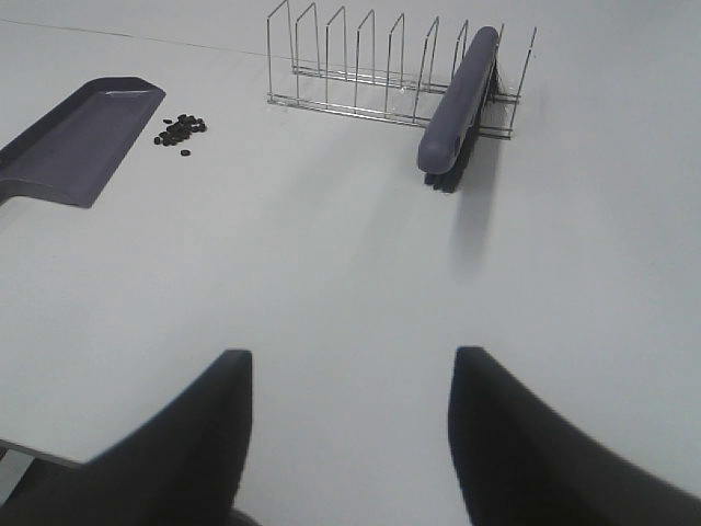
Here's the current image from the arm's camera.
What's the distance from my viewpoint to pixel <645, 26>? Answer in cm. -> ~83.2 cm.
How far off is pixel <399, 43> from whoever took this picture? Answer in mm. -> ~790 mm.
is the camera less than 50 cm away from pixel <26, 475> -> Yes.
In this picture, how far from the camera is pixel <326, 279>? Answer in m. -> ~0.473 m.
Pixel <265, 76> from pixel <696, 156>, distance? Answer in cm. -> ~51.8 cm.
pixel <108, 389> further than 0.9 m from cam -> No.
